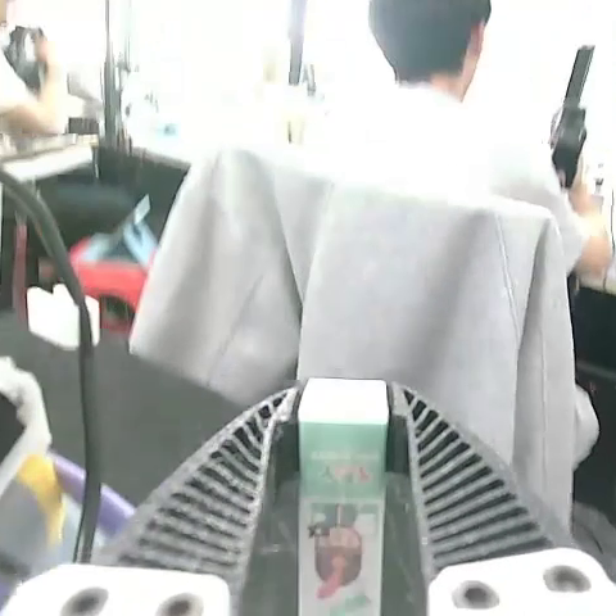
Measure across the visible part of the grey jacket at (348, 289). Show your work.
True span ≈ 60.4 cm
Edges: (168, 223), (574, 373)
Span in the image = √((574 − 168)² + (373 − 223)²) = 433 px
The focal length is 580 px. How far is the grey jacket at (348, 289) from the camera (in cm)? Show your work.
Distance = focal length × true span / span in the image = 580 × 60.4 / 433 = 80.9 cm
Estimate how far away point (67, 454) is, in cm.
44.6
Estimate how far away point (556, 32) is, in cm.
215.1
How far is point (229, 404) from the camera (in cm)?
53.9
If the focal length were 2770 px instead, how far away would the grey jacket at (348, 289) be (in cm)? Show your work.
Distance = focal length × true span / span in the image = 2770 × 60.4 / 433 = 386.4 cm
